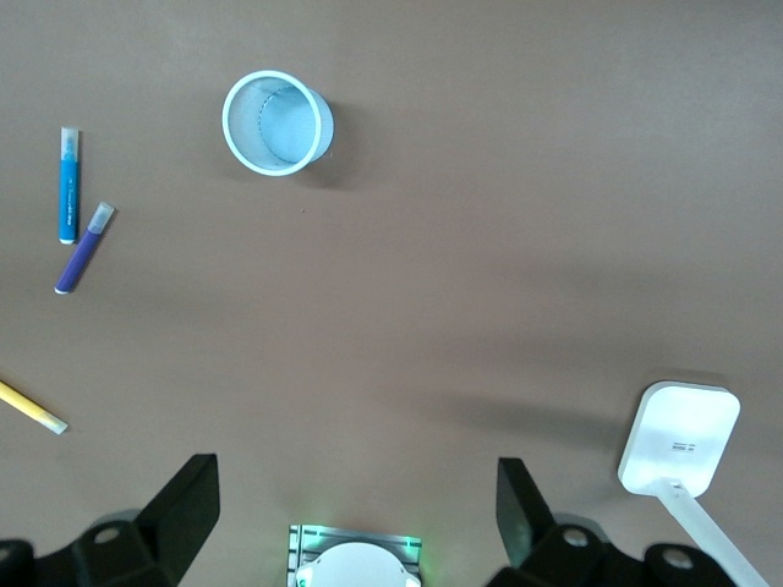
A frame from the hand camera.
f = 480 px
- the blue cup gripper-relative location (metres; positive means right and up and forward): (-0.114, 0.207, 0.376)
